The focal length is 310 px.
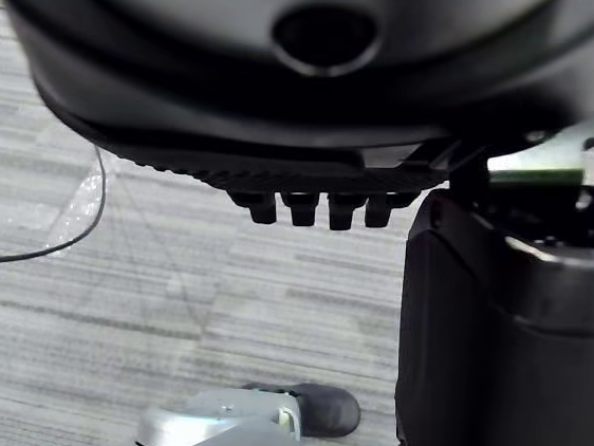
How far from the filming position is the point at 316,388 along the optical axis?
19.76 inches

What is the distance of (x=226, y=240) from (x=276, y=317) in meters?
0.183

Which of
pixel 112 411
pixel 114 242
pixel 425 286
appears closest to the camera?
pixel 425 286

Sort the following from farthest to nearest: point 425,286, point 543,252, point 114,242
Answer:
point 114,242, point 425,286, point 543,252

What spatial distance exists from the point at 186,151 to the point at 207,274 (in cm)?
56.7

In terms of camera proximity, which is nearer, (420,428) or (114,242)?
(420,428)

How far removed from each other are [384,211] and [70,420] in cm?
64.7

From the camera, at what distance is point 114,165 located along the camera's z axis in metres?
0.719

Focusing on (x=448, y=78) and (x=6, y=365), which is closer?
(x=448, y=78)

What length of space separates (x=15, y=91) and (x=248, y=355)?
0.846m

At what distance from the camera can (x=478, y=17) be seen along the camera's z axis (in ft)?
0.139

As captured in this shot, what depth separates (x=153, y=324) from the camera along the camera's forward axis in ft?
1.859

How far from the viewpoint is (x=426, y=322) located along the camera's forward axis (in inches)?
2.51

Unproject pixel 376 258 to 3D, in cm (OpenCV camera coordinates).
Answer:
(15.8, 7.1, 60.6)

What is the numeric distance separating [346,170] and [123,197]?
713 mm

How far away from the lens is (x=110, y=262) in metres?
0.621

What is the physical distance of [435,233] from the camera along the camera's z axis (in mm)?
60

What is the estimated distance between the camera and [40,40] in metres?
0.050

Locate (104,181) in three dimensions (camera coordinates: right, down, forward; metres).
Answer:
(-0.399, -0.084, 0.701)

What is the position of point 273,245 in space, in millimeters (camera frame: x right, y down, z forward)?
(-46, 47, 624)

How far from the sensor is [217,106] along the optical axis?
0.057 m

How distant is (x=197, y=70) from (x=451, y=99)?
41 mm

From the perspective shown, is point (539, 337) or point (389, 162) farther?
point (389, 162)
